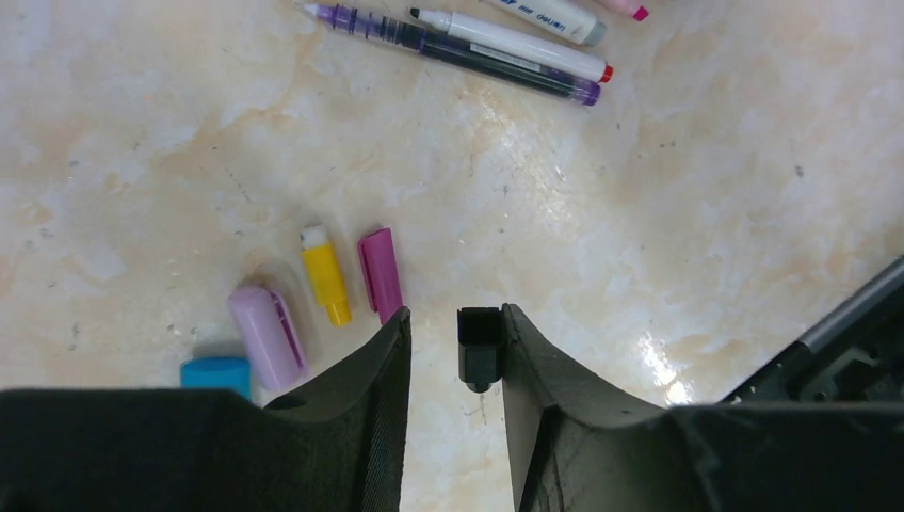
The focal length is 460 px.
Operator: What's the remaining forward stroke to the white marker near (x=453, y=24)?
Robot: 10.0 centimetres.
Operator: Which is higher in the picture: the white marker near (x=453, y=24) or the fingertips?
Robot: The white marker near (x=453, y=24).
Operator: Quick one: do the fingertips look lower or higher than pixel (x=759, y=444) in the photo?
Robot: Higher.
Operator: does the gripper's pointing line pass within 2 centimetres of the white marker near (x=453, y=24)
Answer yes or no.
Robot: No.
